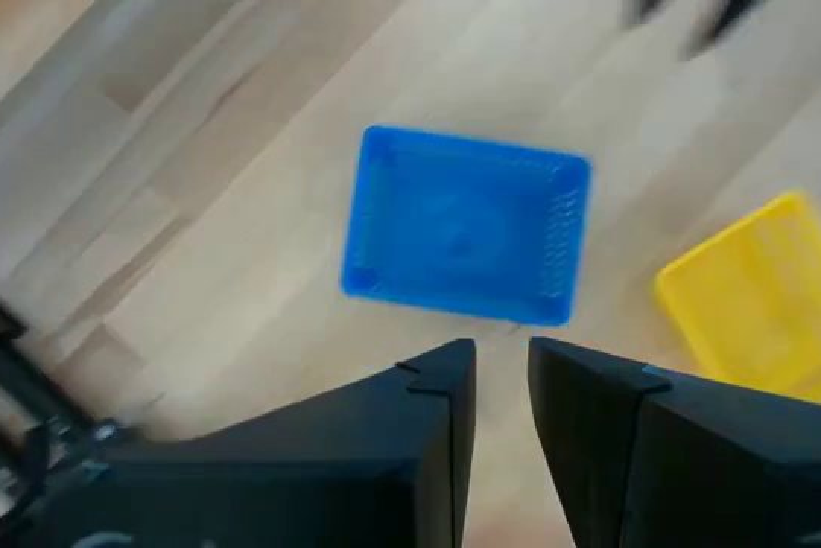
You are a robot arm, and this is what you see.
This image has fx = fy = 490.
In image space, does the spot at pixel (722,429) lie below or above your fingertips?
below
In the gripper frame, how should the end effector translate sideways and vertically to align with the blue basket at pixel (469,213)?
right: 0.3 centimetres / down: 2.9 centimetres
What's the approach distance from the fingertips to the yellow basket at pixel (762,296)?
27.2 centimetres
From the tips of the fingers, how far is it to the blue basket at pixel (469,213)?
28.6 centimetres
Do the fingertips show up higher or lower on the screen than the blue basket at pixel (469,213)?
lower
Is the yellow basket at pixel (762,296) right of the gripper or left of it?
right
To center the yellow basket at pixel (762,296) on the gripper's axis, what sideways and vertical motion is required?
right: 24.1 centimetres / down: 9.3 centimetres
